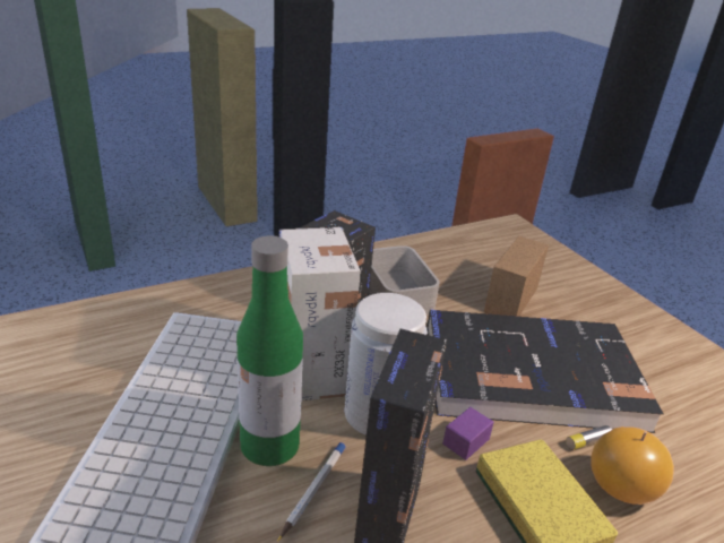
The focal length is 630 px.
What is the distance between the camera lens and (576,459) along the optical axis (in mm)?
653

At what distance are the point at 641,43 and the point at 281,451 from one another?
8.461ft

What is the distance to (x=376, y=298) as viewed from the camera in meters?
0.625

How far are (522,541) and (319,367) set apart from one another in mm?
253

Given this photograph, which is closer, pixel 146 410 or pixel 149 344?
pixel 146 410

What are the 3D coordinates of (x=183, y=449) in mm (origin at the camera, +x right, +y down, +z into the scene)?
(-171, 171, 598)

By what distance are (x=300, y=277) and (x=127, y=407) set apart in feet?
0.748

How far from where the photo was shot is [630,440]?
594mm

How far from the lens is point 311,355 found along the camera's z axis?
0.659 metres

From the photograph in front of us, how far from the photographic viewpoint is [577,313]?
880 mm

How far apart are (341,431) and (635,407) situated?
12.31 inches

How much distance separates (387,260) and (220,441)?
39.5 centimetres

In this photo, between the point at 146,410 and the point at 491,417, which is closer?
the point at 146,410

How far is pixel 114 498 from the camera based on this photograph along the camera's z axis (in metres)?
0.544

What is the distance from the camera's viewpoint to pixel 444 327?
0.780 m

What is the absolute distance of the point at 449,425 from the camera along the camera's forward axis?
0.640m

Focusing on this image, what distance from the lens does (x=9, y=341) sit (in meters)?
0.734

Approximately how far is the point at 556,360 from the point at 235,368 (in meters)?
0.368

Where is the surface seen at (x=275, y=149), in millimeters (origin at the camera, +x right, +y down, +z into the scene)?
(-306, -429, 2213)

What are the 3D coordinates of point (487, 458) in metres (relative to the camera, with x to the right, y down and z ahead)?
(0.119, 0.179, 0.611)

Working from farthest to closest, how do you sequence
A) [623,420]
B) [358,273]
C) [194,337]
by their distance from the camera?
[194,337] > [623,420] > [358,273]

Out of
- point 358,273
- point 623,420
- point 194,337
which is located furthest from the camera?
point 194,337
